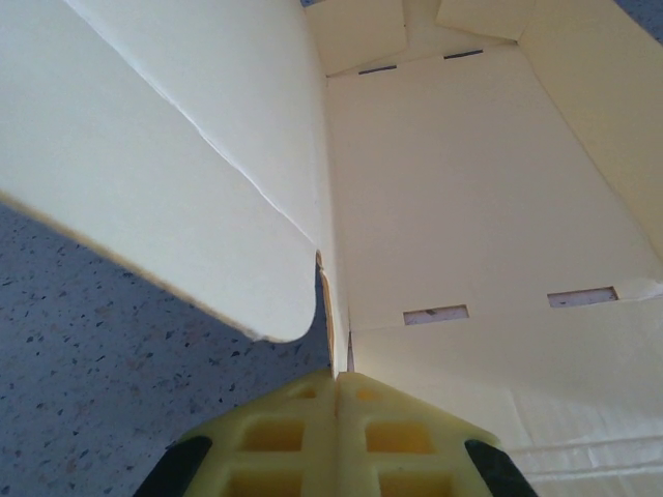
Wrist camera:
Pixel (520, 397) is at a depth of 10.6 cm.
Pixel (451, 173) is at a depth of 15.6 cm.
Pixel (92, 343) is at a depth of 14.1 cm.
Pixel (394, 39) is at a depth of 19.1 cm.
Pixel (597, 323) is at a depth of 11.5 cm.
Pixel (586, 354) is at a depth of 11.0 cm.
The camera is separated from pixel (488, 189) by 14.9 cm.
In the real scene, pixel (394, 39) and pixel (451, 173) are separated by 8.0 cm, point to point.
